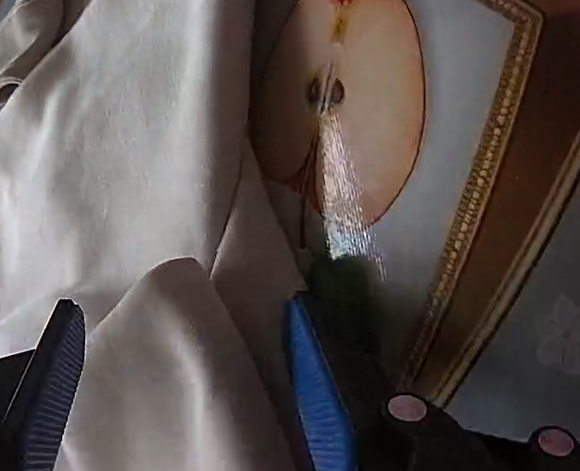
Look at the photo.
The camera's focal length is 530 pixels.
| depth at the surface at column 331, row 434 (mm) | 85 |
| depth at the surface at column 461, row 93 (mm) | 105 |
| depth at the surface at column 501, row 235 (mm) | 99 |
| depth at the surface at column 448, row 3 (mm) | 107 |
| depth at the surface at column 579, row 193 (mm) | 90 |
